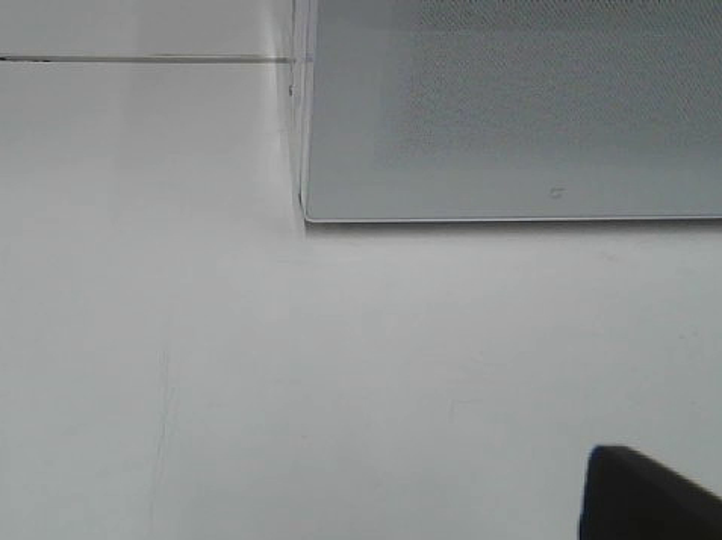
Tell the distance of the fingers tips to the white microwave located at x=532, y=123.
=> 41.1 cm
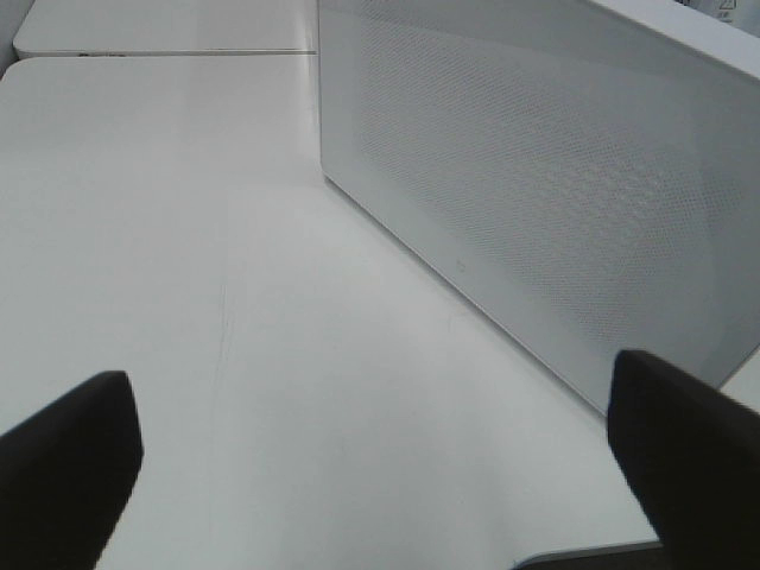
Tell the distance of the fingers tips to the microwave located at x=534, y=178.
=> 24.9 cm
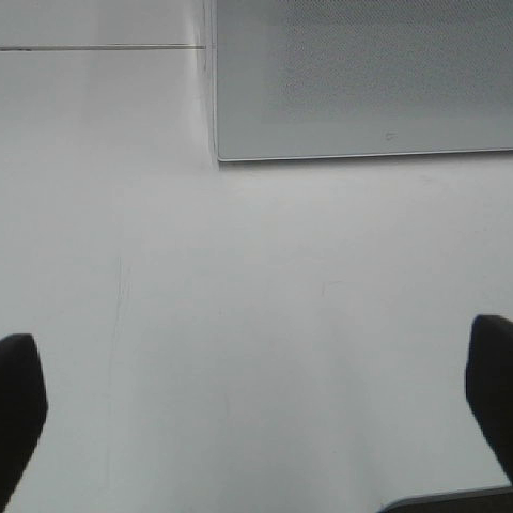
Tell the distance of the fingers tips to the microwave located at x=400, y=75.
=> 40.9 cm
